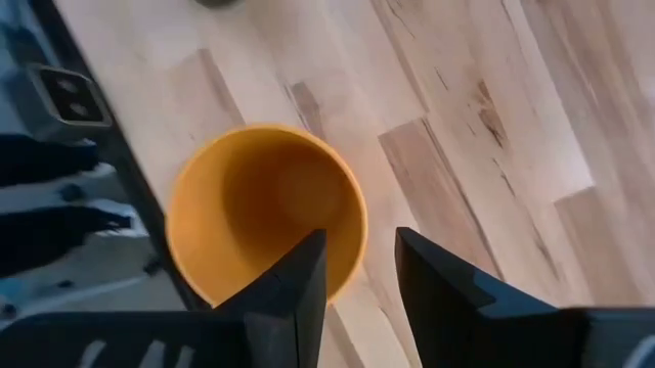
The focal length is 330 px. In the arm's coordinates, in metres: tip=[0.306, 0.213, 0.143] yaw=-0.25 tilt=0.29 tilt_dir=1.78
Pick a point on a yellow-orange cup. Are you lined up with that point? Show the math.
Yellow-orange cup: pixel (265, 209)
Where the gripper would land: (368, 221)
Offset right in the image ≈ -0.080 m
Offset up in the image ≈ -0.013 m (measured in the arm's xy plane; from this camera angle, the point appears above the landing spot)
Image right, in the arm's axes = (cos(yaw), sin(yaw)) = (cos(-0.25), sin(-0.25)) = (0.969, -0.247)
Image up, in the arm's axes = (-sin(yaw), cos(yaw)) = (0.247, 0.969)
Move = offset right × image right + offset up × image up = -0.080 × (0.969, -0.247) + (-0.013) × (0.247, 0.969) = (-0.081, 0.007) m
Target = tip + move = (0.306, 0.213) + (-0.081, 0.007) = (0.225, 0.220) m
Distance to move = √((-0.081)² + 0.007²) = 0.081 m
Lined up (within 0.02 m)? 0.081 ≥ 0.02, so no
